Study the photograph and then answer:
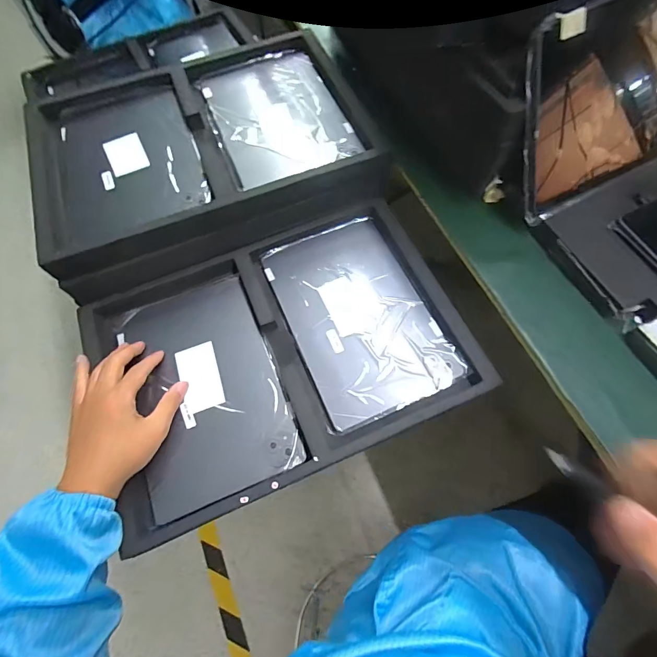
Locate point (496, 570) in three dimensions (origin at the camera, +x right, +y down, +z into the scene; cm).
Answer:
(20.6, 29.6, 45.8)

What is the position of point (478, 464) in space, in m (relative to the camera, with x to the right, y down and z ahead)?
(0.388, 0.351, 0.969)

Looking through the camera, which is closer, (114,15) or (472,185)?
(472,185)

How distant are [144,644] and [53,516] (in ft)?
2.65

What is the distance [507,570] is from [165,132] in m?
0.73

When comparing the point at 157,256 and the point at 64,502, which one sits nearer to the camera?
the point at 64,502

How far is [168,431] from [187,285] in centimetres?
18.5

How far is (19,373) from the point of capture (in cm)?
121.4

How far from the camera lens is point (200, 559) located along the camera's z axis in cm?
94.3

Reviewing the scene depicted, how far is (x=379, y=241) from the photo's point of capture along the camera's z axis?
52.3cm

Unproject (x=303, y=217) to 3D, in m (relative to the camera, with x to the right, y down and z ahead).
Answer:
(-0.035, -0.155, 0.524)

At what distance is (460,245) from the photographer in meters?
0.43

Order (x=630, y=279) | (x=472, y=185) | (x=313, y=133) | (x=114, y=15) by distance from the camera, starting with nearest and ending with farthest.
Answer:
(x=630, y=279) < (x=472, y=185) < (x=313, y=133) < (x=114, y=15)

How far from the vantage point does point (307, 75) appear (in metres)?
0.56

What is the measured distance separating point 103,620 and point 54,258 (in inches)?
14.53

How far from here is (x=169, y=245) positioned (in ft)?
1.50

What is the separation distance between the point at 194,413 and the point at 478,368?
33.0 centimetres

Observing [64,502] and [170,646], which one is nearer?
[64,502]

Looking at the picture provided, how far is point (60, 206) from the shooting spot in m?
0.46

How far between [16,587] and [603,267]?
609 mm

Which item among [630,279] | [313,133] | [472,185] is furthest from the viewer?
[313,133]

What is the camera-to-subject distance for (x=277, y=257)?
0.51 m

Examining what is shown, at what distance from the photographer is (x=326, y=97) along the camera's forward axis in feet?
1.77
